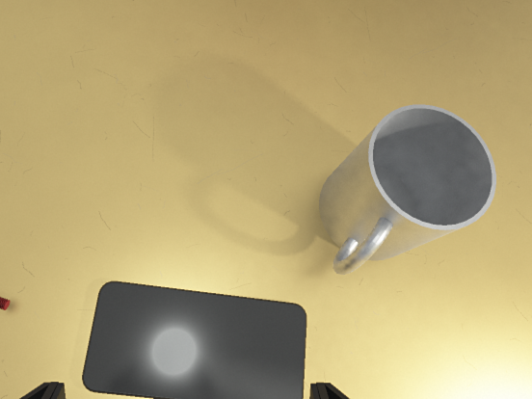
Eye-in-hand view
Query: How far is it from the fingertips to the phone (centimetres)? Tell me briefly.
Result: About 24.5 cm straight-line.
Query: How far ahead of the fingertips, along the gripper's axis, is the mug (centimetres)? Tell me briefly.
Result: Roughly 29.1 cm.
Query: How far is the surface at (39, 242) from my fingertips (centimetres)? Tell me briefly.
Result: Roughly 28.8 cm.
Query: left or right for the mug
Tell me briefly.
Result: Going by the photo, right.
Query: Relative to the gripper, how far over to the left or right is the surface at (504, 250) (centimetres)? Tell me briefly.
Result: Maybe 25.2 cm to the right.
